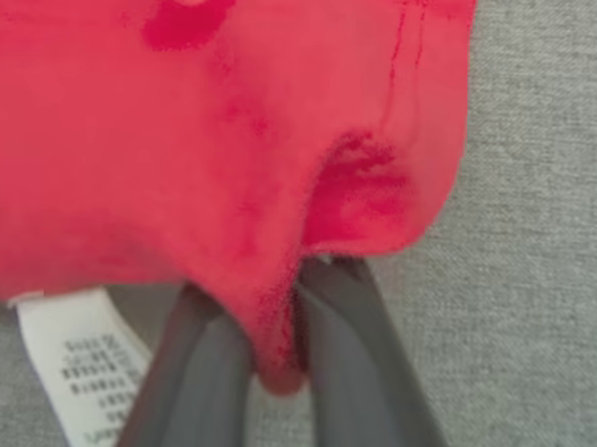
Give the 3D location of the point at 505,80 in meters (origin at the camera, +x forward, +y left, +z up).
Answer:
(0.156, -0.049, 0.034)

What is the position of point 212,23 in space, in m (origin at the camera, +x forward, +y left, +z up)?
(0.149, 0.020, 0.047)

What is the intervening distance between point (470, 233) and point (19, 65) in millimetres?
116

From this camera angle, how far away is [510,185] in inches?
5.95

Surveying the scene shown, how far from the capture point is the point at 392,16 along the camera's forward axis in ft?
0.497

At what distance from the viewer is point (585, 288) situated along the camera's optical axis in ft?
0.479

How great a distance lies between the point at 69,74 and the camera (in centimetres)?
15.2

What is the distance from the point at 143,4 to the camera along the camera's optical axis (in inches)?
6.31

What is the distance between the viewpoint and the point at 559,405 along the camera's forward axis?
0.143m

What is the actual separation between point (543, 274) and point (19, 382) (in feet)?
0.388

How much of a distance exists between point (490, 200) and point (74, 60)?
0.341 feet

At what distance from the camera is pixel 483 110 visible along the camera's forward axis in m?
0.155

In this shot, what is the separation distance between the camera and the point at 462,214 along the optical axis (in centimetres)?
15.0

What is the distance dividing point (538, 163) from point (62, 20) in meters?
0.123

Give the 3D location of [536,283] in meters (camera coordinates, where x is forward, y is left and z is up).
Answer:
(0.147, -0.051, -0.012)

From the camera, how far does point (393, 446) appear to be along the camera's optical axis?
0.212 ft
